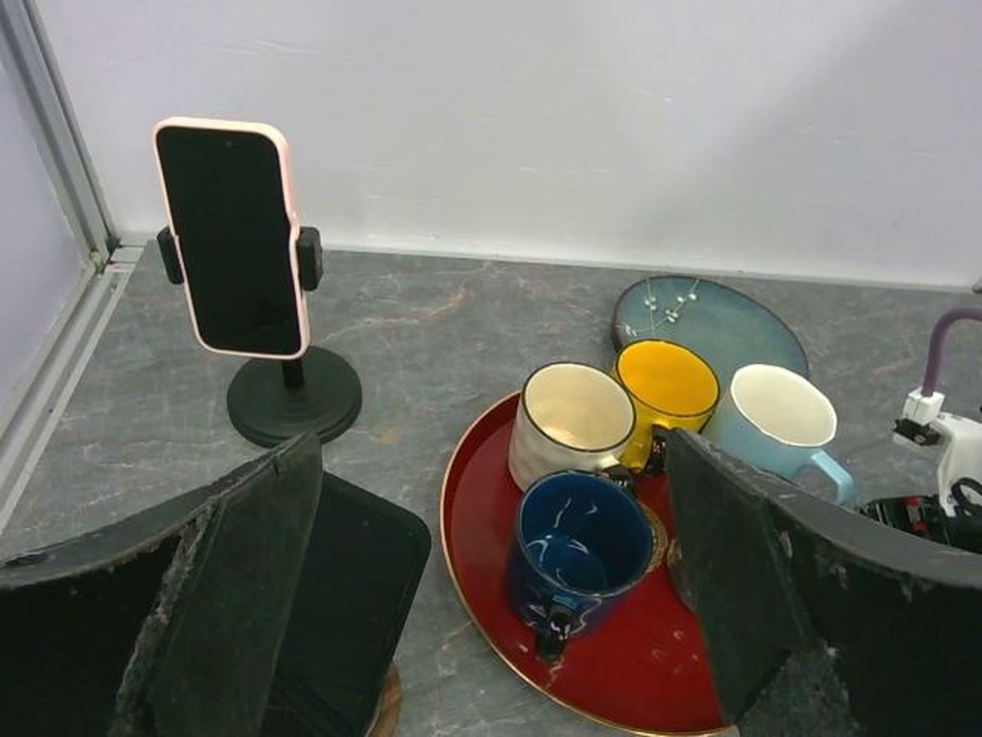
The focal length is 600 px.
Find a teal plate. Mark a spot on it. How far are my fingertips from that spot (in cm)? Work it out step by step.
Where the fingertips would meet: pixel (493, 447), depth ≈ 14.9 cm
Teal plate: pixel (694, 313), depth ≈ 68.9 cm
Forward = object depth - fingertip depth = 68.9 - 14.9 = 54.0 cm
Right of the fingertips ≈ 22.5 cm
Down from the fingertips ≈ -8.5 cm
Straight-line distance = √(forward² + right² + down²) = √(54.0² + 22.5² + (-8.5)²) = 59.1 cm
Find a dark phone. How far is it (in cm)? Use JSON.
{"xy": [223, 177], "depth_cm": 34.1}
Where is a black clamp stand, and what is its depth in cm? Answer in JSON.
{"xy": [301, 395], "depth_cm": 50.9}
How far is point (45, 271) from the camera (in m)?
0.585
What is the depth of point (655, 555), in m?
0.470
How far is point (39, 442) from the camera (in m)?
0.461
